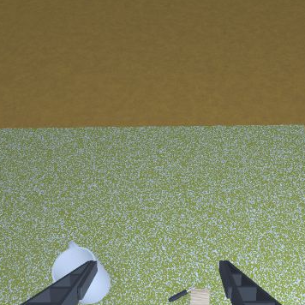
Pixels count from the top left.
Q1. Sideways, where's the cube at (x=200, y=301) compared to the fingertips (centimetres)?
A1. The side offset from the fingertips to the cube at (x=200, y=301) works out to 5.1 cm to the right.

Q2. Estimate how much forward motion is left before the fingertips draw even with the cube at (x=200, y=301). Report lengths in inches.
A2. The cube at (x=200, y=301) lies ahead of the gripper tips, along the gripper axis, by 13.7 in.

